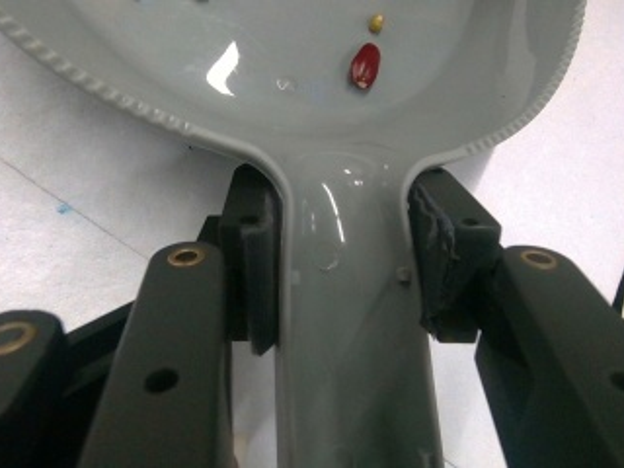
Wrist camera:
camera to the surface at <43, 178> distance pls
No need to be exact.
10 centimeters

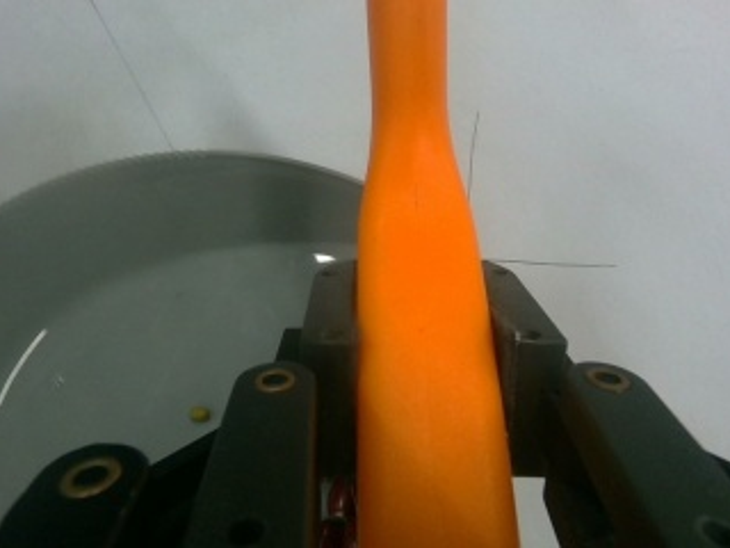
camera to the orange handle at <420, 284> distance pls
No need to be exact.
9 centimeters

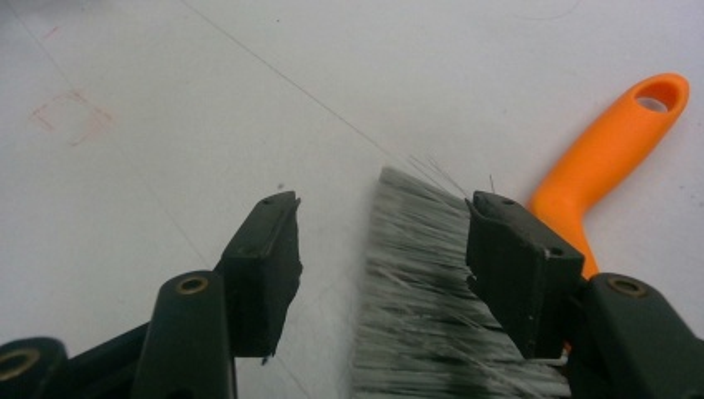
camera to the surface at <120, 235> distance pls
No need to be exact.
15 centimeters

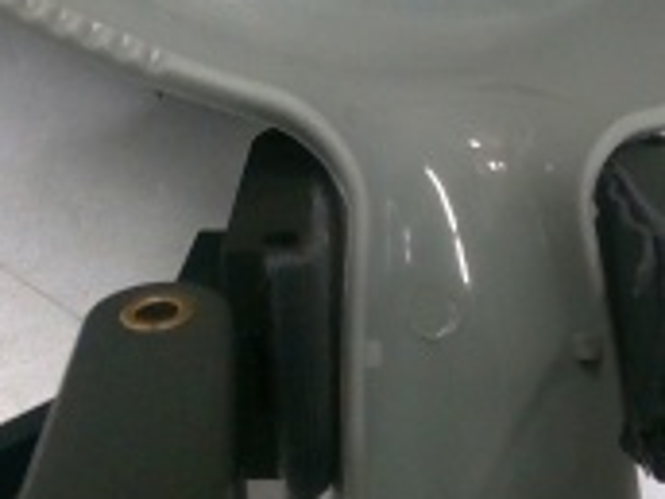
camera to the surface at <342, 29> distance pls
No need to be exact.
11 centimeters

